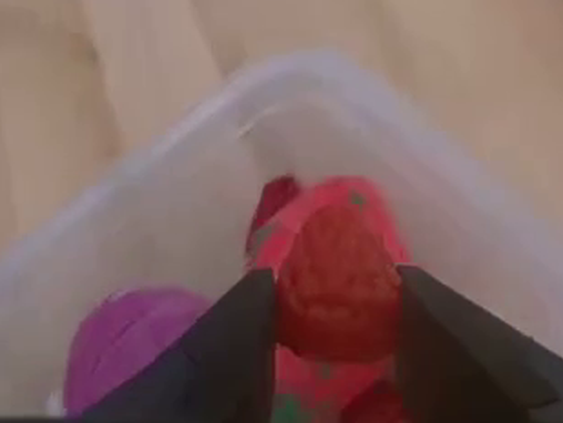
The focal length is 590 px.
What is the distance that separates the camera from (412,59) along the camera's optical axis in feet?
0.739

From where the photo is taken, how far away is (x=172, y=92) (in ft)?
0.773

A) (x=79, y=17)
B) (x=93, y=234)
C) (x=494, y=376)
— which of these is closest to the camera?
(x=494, y=376)

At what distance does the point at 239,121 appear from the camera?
226 mm

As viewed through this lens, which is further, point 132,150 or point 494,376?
point 132,150

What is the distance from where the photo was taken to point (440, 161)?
0.208m

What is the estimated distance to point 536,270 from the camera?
19.0 centimetres

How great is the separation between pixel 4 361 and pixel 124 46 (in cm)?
13.3

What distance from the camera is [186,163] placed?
22.2cm

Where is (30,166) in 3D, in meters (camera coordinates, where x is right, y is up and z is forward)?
(-0.100, 0.018, 0.232)

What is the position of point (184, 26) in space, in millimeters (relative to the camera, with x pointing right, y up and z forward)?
(-41, 79, 247)

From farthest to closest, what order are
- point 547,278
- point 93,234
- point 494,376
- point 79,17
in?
point 79,17 > point 93,234 > point 547,278 > point 494,376

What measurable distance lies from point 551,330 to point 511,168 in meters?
0.056

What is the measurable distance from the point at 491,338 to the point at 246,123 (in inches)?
6.36

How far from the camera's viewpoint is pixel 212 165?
0.723 feet

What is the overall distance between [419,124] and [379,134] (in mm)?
15

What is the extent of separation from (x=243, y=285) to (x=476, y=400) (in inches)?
1.60

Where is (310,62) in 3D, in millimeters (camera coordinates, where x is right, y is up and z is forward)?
(12, 59, 231)

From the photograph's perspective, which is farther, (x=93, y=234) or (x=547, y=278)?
(x=93, y=234)

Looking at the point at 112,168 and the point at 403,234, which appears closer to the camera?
the point at 403,234

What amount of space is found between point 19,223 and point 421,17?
0.578 ft

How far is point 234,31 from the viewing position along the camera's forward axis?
0.796ft

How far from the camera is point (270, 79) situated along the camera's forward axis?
0.757ft
